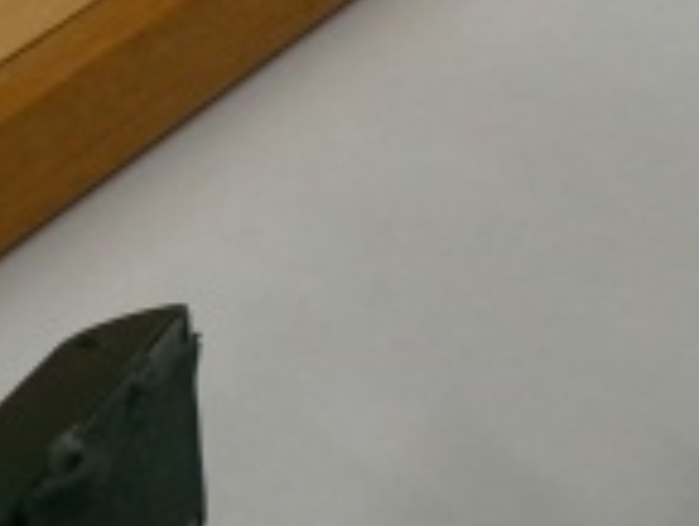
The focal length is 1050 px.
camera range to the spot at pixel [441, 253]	0.147 meters
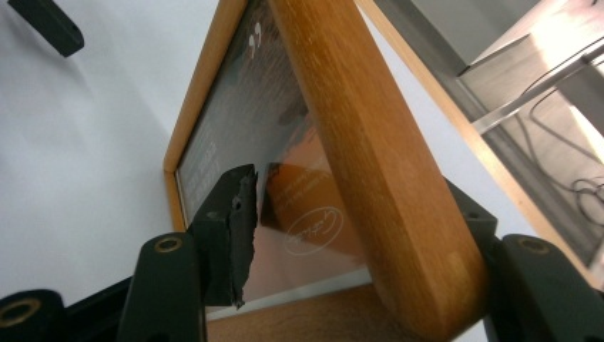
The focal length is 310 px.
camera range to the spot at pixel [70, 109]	0.212 meters
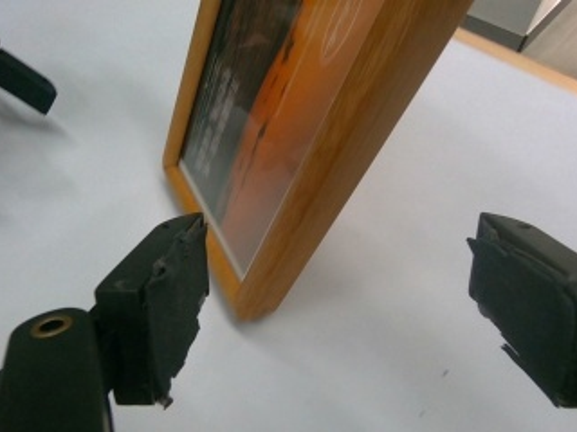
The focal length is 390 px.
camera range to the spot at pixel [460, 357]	0.188 meters
